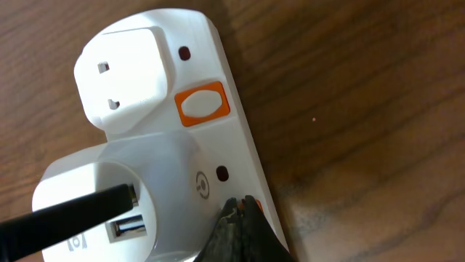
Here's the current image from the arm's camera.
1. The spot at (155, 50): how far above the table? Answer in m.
0.030 m
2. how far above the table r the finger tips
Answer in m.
0.032 m
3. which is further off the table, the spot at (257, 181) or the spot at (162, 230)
The spot at (162, 230)
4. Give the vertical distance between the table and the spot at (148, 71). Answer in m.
0.030 m
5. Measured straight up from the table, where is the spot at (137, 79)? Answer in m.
0.030 m
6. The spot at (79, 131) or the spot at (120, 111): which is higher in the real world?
The spot at (120, 111)
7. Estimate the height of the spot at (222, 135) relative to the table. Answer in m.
0.022 m
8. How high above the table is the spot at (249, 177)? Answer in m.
0.019 m
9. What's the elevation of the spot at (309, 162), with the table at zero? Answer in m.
0.000 m
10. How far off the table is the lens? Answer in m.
0.122 m
